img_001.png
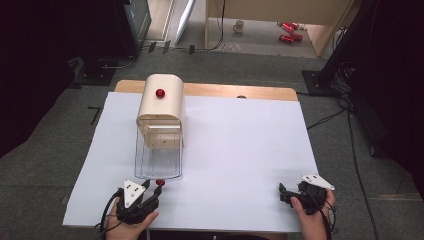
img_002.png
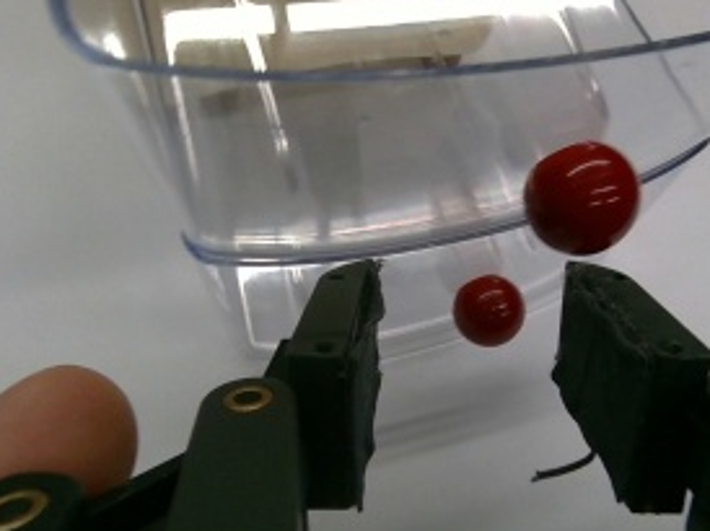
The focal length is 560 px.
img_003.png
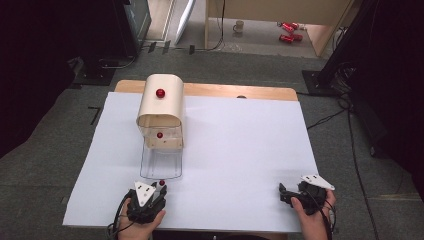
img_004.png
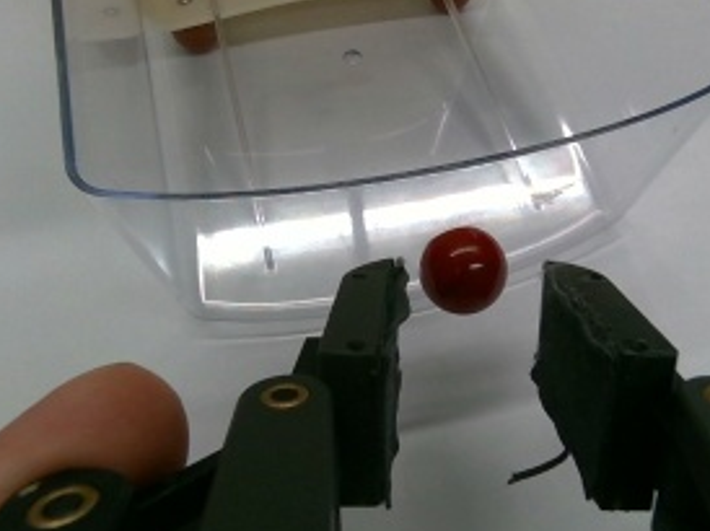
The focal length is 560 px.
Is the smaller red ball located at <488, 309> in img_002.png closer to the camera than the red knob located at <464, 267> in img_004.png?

No

